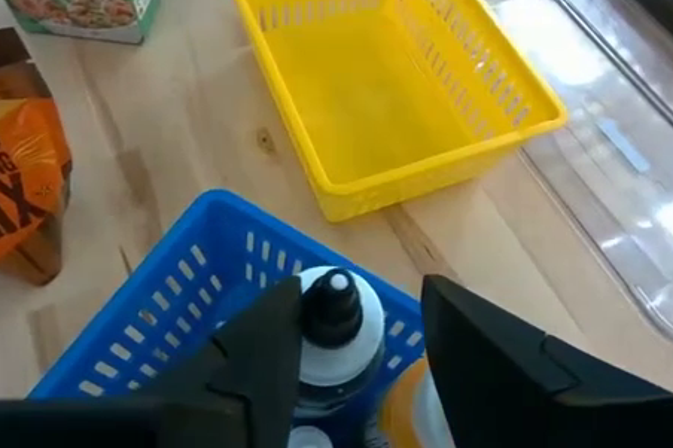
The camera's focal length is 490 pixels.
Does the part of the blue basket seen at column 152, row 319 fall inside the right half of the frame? no
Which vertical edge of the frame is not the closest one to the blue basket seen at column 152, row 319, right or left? right
